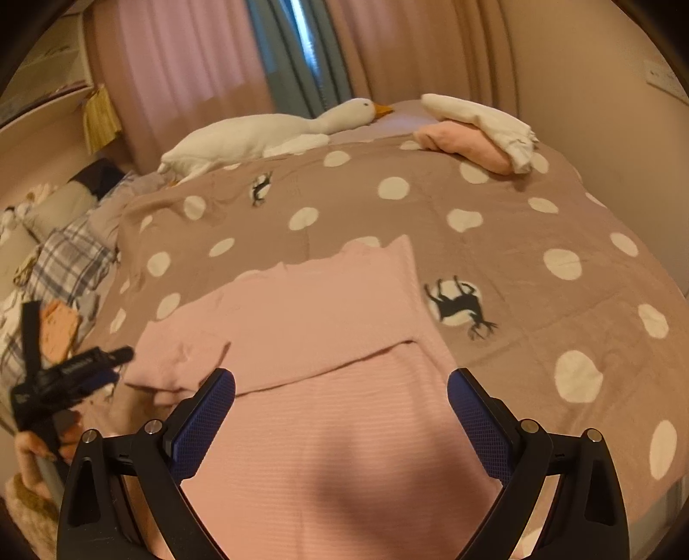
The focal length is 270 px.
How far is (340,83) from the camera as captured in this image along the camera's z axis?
98.2cm

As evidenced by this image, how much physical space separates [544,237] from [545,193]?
0.185 m

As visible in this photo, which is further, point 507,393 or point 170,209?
point 170,209

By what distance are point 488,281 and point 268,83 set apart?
138.3 centimetres

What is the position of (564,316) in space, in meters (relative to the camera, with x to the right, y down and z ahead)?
(0.270, 0.026, 0.244)

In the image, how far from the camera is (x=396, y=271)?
0.341 meters

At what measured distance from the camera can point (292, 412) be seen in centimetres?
25.2

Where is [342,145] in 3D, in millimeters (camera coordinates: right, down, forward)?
(-3, -401, 631)

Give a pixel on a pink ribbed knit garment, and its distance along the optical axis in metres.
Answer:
(327, 327), 0.314 metres

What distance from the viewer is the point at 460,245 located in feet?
1.235

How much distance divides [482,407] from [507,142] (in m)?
0.547

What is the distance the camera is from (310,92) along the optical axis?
1019 millimetres

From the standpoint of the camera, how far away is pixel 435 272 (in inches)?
13.77

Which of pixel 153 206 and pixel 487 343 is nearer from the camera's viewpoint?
pixel 487 343

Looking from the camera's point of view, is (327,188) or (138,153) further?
(138,153)

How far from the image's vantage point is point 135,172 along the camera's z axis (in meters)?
1.116

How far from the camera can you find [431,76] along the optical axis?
0.926m

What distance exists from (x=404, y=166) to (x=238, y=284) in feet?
1.418
